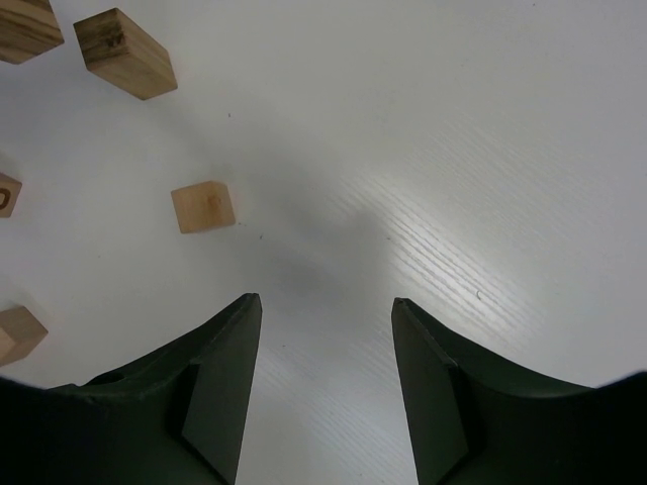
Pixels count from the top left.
Query: If the image were rotated 180 degrees, which side of the wood block at pixel (122,55) would the plain cube at pixel (10,186) be on, left or right?
Result: Right
Query: Which way do you tap the wood block at pixel (122,55), right or left in this view, to open the gap between it and the plain cube at pixel (10,186)?
Result: Right
